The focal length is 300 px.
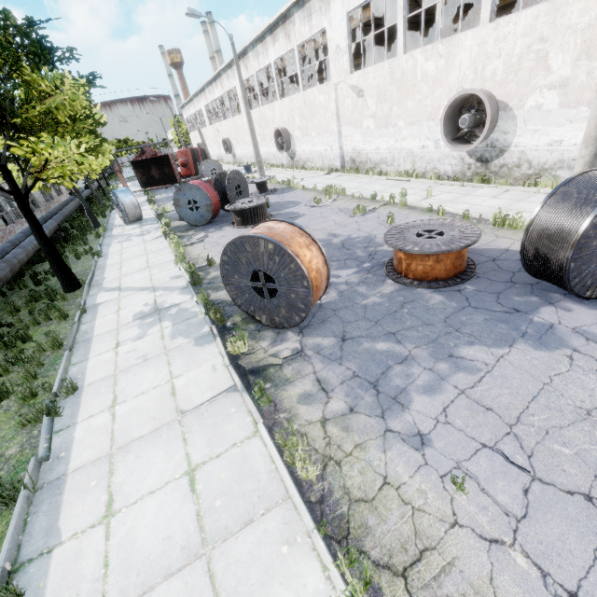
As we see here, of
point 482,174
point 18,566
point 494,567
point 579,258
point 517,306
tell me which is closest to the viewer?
point 494,567

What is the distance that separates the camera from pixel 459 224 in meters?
7.13

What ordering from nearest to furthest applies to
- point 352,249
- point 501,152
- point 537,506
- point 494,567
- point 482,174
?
point 494,567, point 537,506, point 352,249, point 501,152, point 482,174

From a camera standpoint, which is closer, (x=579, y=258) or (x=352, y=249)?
(x=579, y=258)

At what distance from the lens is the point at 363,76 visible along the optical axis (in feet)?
53.6

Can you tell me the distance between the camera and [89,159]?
8.94 metres

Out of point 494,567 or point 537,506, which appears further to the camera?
point 537,506

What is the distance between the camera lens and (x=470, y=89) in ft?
37.0

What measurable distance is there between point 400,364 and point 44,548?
5.14 meters

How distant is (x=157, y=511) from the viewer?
11.7ft

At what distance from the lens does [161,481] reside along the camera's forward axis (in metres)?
3.88

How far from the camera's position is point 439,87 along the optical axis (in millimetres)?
12922

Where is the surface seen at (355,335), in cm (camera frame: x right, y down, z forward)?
(109, 70, 569)

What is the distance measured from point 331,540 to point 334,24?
74.1ft

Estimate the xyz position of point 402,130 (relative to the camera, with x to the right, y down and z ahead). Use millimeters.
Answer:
(5374, -8699, 15422)

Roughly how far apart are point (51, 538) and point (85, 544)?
0.49 metres

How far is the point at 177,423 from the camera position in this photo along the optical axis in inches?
183

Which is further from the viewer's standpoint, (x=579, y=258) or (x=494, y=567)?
(x=579, y=258)

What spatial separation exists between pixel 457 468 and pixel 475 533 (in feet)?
2.02

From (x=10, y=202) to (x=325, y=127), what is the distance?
75.6ft

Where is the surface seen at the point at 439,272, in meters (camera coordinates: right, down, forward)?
(3.13, -0.57, 6.61)

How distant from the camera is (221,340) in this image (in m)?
6.34

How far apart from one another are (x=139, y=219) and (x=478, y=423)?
20433 millimetres
